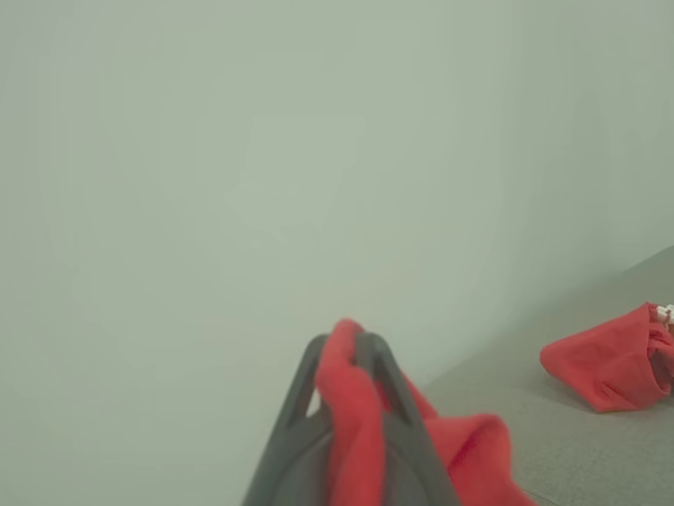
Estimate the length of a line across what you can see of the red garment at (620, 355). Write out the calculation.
Physical size ≈ 9.9 cm
Opposite edges: (606, 322), (643, 408)
Apparent size = √((643 − 606)² + (408 − 322)²) = 94 px
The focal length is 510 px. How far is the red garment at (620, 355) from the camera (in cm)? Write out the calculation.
Depth = focal length × physical size / apparent size = 510 × 9.9 / 94 = 53.7 cm
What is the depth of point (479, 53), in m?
0.803
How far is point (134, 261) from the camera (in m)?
0.544
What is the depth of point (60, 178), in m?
0.483
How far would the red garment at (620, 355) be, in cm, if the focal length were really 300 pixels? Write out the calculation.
Depth = focal length × physical size / apparent size = 300 × 9.9 / 94 = 31.6 cm
